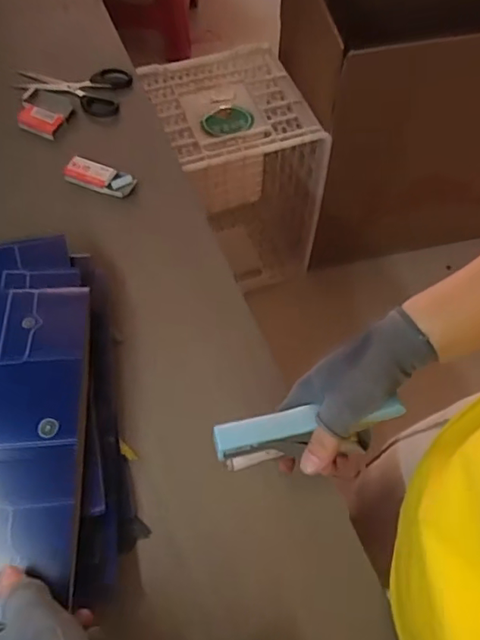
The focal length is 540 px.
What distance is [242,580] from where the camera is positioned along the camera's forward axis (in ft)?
1.52

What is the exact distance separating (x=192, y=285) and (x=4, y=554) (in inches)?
12.19

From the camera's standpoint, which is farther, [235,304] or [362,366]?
[235,304]

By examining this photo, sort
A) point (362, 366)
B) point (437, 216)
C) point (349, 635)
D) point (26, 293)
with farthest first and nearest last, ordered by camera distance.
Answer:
point (437, 216), point (26, 293), point (349, 635), point (362, 366)

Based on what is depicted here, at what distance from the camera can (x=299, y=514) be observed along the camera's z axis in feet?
1.61

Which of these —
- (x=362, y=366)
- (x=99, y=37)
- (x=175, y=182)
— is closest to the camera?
(x=362, y=366)

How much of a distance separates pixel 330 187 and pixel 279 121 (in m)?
0.23

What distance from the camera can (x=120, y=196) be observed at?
2.104 feet

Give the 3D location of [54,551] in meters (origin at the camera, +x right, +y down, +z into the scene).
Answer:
(-0.138, 0.176, 0.407)

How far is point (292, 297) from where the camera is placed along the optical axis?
1.44m

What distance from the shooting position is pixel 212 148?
3.386 feet

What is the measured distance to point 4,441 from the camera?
0.44m

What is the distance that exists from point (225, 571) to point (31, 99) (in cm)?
59.6

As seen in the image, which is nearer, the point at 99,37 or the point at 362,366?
the point at 362,366

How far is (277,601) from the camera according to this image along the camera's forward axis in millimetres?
456

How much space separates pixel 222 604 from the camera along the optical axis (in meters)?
0.45

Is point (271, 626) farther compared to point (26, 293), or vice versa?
point (26, 293)

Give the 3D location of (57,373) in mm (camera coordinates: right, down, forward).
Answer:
(-155, 47, 471)

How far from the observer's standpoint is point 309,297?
4.734 ft

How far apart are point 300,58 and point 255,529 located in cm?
138.9

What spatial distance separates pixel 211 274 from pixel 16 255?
0.645ft

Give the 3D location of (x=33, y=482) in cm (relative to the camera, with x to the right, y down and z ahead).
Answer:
(-16.1, 12.9, 42.9)

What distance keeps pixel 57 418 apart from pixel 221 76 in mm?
884
